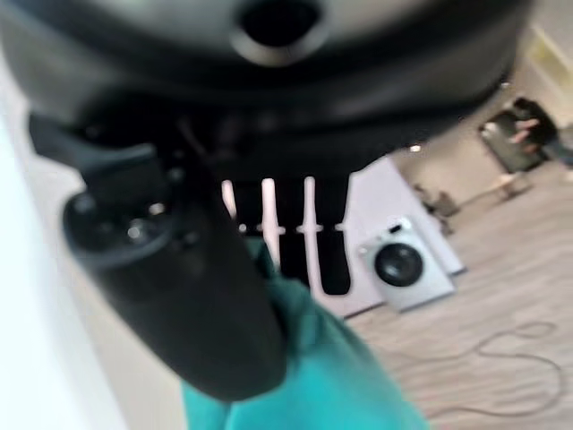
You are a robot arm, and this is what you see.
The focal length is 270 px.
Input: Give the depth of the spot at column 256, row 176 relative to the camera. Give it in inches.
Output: The depth is 2.7 in.
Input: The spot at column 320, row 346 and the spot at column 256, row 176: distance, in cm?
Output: approx 5.9 cm
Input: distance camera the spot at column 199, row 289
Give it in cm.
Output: Somewhere near 6.0 cm.
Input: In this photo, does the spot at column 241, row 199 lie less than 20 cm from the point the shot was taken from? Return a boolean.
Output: True
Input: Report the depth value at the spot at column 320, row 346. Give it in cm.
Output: Close to 8.9 cm.
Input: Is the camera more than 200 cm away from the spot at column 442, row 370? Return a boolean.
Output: False
